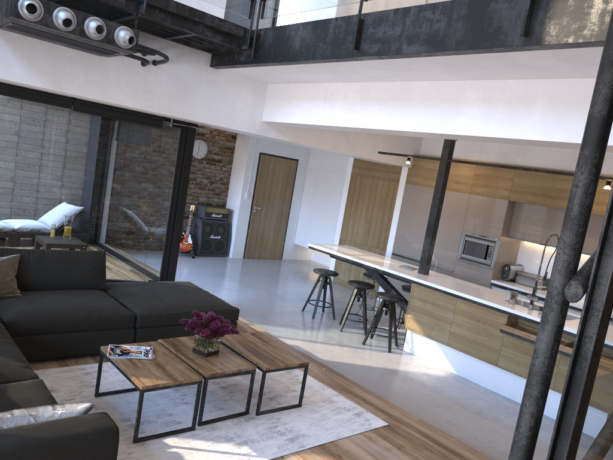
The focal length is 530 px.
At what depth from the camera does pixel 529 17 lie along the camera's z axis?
3135mm

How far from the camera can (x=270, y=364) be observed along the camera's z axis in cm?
369

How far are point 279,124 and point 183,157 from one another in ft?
4.11

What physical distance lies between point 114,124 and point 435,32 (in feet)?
13.0

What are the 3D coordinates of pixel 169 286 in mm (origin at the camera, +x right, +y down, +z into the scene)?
(-1351, 470, 5221)

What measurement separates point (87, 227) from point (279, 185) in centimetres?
512

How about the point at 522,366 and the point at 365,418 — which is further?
the point at 522,366

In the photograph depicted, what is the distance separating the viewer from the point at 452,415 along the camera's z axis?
474 centimetres

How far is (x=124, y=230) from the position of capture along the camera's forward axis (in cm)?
638

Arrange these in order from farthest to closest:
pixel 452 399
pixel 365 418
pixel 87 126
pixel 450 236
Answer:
1. pixel 450 236
2. pixel 87 126
3. pixel 452 399
4. pixel 365 418

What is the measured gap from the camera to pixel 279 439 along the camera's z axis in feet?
11.1

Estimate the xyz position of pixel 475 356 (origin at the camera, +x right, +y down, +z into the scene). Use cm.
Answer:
(178, 125, 560)

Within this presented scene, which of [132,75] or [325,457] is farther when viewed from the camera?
[132,75]

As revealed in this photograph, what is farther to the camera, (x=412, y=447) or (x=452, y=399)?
(x=452, y=399)

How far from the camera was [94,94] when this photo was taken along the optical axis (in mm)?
5154

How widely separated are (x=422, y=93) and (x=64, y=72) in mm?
3301

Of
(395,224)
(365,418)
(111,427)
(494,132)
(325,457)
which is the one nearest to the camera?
(111,427)

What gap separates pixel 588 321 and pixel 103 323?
13.4 feet

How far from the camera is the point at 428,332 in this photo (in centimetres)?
605

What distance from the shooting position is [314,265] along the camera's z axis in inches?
444

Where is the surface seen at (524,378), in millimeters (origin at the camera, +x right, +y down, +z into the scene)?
(2135, 1370, 5195)

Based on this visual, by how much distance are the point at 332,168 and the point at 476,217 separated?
3748 millimetres

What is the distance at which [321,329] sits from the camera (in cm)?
669
